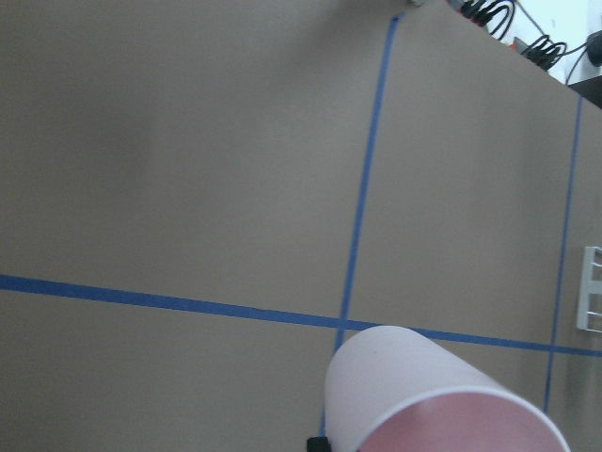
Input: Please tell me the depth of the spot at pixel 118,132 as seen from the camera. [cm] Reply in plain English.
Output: Along the camera's viewing axis, the spot at pixel 118,132 is 34.5 centimetres out.
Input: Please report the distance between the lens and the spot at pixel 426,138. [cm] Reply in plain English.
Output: The range from the camera to the spot at pixel 426,138 is 52.1 centimetres.
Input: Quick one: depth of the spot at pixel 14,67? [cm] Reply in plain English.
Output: The depth of the spot at pixel 14,67 is 31.1 centimetres.
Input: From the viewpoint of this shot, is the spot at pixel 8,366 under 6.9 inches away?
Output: No
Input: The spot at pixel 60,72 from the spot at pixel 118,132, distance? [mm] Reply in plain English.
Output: The Euclidean distance from the spot at pixel 60,72 to the spot at pixel 118,132 measures 57 millimetres.
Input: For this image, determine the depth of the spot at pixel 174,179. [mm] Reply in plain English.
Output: In this image, the depth of the spot at pixel 174,179 is roughly 367 millimetres.
